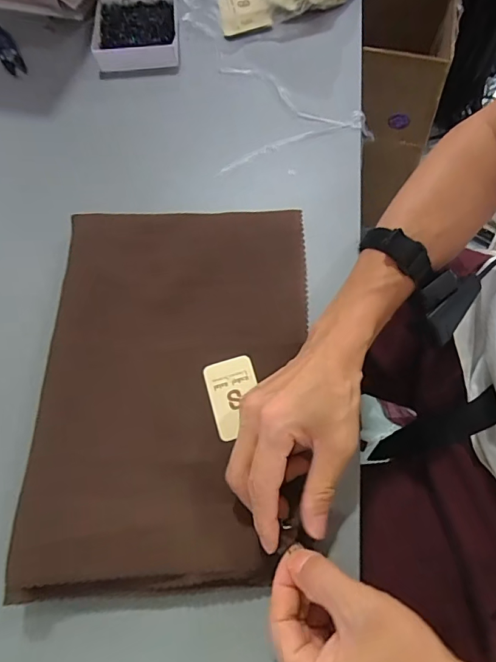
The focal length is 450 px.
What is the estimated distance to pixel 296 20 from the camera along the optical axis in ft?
1.797

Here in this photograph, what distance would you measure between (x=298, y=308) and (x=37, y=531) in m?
0.252

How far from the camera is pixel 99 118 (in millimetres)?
534

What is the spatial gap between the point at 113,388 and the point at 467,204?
327mm

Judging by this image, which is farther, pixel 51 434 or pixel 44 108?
pixel 44 108

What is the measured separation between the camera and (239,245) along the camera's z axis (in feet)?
1.403

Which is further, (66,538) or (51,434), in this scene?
(51,434)

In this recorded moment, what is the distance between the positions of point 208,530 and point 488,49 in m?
1.314

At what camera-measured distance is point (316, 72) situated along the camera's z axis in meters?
0.525

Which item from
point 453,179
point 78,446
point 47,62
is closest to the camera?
point 453,179

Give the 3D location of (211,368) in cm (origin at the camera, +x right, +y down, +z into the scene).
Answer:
(-2.7, 3.0, 38.8)

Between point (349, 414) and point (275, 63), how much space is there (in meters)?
0.447

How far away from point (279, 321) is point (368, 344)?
3.63 inches

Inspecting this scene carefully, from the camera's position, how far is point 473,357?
436mm

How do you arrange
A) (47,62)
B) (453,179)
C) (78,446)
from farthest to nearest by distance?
(47,62) > (78,446) > (453,179)

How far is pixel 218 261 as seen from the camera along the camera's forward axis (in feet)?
1.389

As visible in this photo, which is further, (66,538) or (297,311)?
(297,311)

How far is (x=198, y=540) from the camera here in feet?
1.090

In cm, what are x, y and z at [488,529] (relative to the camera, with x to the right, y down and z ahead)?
(22.4, 18.1, 39.8)

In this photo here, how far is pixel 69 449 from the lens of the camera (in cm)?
36.7

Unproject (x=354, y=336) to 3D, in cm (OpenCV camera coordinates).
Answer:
(8.3, 0.3, 32.9)

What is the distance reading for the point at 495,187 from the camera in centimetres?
33.9

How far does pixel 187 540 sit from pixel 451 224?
0.308 meters
